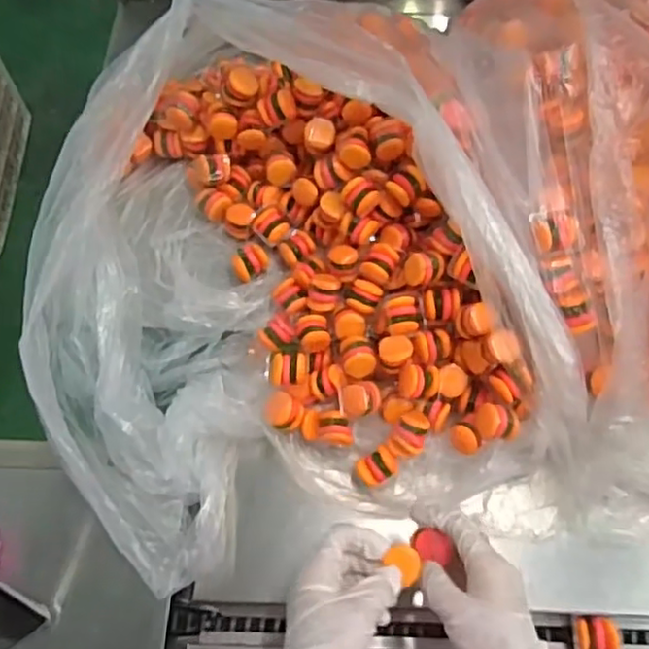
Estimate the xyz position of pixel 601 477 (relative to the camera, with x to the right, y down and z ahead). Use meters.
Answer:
(0.232, 0.128, 0.527)

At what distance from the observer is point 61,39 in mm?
2057

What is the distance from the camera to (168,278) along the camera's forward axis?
1.995 feet

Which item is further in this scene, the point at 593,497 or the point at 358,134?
the point at 358,134

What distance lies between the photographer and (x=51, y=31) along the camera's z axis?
2032 mm

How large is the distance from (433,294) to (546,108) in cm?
18.8

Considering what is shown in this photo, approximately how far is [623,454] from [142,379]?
1.364 feet

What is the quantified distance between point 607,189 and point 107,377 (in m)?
0.44

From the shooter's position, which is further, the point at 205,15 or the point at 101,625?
the point at 205,15

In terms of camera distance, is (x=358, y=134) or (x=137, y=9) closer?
(x=358, y=134)

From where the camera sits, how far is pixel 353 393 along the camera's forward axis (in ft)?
1.83

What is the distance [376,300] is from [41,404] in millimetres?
291

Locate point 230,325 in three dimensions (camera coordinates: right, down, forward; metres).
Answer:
(-0.088, 0.001, 0.601)

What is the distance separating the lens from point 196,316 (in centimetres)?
60.3

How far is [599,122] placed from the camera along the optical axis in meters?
0.51

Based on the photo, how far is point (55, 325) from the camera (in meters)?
0.57

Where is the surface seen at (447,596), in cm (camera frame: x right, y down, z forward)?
(8.4, 18.5, 43.5)

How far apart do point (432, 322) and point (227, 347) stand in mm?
190

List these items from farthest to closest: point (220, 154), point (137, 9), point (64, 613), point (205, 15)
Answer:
point (137, 9)
point (220, 154)
point (205, 15)
point (64, 613)

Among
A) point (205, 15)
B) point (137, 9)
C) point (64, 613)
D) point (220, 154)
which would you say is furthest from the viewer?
point (137, 9)

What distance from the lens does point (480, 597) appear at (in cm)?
42.8

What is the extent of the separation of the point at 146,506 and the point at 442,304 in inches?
12.12

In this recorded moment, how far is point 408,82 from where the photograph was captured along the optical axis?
1.729 feet
